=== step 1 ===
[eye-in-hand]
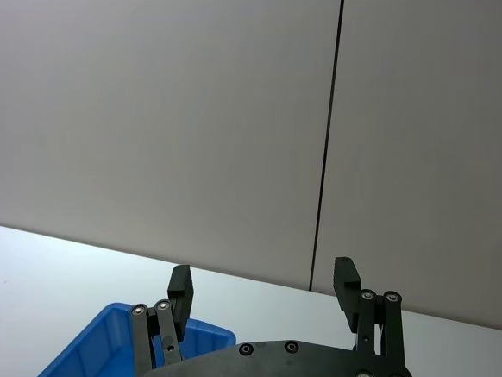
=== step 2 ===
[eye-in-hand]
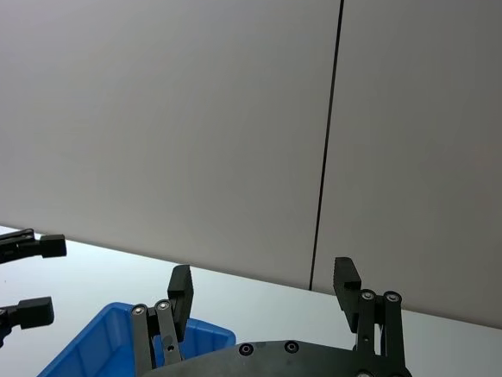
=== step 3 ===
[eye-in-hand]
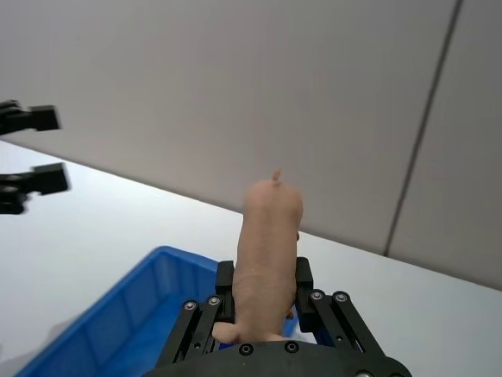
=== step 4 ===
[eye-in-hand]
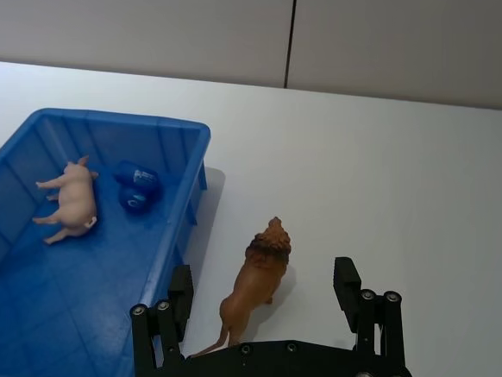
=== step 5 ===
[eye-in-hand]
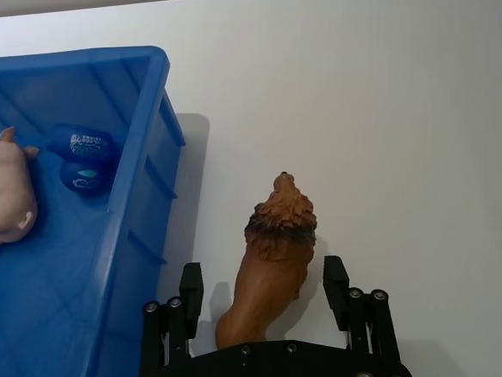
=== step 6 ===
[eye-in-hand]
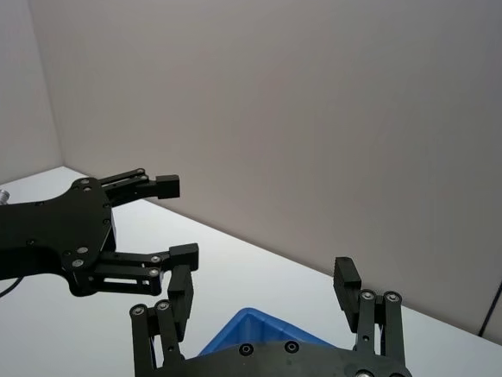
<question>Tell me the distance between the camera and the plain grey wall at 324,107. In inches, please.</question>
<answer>The plain grey wall at 324,107 sits about 18 inches away.</answer>
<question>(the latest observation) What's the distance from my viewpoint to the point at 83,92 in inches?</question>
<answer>It's about 29 inches away.</answer>
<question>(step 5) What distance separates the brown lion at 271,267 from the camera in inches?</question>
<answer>I'd estimate 6 inches.</answer>
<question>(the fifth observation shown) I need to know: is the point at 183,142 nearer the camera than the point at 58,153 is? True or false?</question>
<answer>False</answer>
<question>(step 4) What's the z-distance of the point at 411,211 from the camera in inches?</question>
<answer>14 inches, roughly.</answer>
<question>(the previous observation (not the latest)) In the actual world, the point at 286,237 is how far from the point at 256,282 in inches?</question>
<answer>Roughly 1 inch.</answer>
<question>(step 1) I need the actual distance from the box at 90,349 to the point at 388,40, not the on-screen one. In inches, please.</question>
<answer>Straight line: 20 inches.</answer>
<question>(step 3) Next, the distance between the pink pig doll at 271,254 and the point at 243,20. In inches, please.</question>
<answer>15 inches or so.</answer>
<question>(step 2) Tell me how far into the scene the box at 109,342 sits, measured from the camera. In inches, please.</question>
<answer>The camera is 17 inches from the box at 109,342.</answer>
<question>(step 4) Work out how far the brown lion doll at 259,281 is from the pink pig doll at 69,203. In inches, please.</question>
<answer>7 inches or so.</answer>
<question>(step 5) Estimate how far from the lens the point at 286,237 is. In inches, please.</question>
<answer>About 6 inches.</answer>
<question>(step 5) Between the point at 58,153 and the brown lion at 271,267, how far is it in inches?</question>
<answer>7 inches or so.</answer>
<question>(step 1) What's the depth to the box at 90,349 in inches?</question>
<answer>Close to 16 inches.</answer>
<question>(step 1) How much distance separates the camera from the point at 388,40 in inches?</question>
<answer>The camera is 16 inches from the point at 388,40.</answer>
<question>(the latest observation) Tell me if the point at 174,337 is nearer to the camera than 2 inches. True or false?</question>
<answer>False</answer>
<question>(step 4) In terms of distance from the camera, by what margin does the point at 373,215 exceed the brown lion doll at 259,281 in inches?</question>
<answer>Roughly 4 inches.</answer>
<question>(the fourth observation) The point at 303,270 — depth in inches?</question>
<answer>12 inches, roughly.</answer>
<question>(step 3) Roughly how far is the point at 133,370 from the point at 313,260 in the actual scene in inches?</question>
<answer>Best guess: 10 inches.</answer>
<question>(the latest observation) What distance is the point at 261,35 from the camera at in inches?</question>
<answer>The point at 261,35 sits about 18 inches away.</answer>
